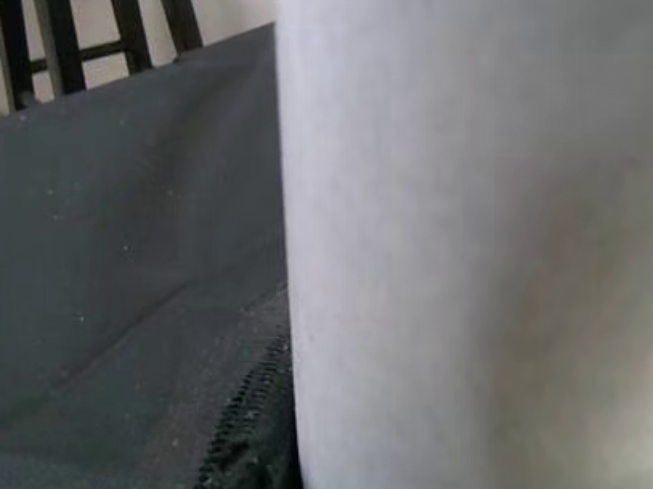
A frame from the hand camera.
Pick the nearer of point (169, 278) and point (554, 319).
point (554, 319)
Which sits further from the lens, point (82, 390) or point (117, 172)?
point (117, 172)
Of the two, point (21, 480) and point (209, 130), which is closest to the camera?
point (21, 480)
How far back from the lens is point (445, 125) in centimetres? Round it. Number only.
4
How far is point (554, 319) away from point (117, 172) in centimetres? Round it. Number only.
25
